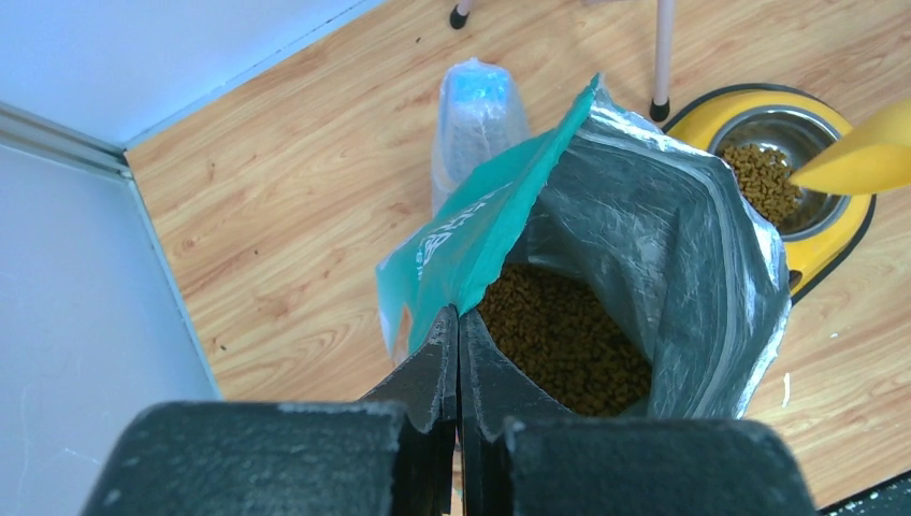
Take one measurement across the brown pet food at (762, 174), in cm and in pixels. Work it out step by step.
Physical size ~ 8.3 cm
Edges: (747, 146), (787, 217)
Apparent size = sqrt((787 - 747)**2 + (217 - 146)**2) = 81 px
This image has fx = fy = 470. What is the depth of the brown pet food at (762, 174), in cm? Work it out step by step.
Depth = focal length * physical size / apparent size = 470 * 8.3 / 81 = 48.2 cm
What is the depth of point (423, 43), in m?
0.545
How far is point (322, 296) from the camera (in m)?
0.533
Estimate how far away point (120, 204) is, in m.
0.592
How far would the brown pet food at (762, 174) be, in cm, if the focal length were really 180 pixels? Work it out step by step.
Depth = focal length * physical size / apparent size = 180 * 8.3 / 81 = 18.4 cm
